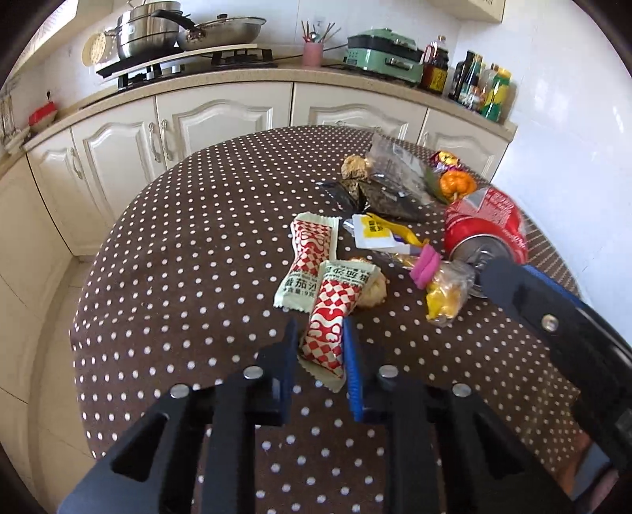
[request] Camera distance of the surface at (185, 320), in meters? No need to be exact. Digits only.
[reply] 0.12
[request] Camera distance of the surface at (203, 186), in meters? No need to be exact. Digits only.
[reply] 0.21
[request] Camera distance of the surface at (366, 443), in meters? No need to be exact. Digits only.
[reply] 0.09
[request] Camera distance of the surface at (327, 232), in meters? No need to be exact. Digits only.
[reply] 0.18
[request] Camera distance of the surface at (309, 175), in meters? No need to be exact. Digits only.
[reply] 0.24
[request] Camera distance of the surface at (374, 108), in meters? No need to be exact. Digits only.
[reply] 0.58
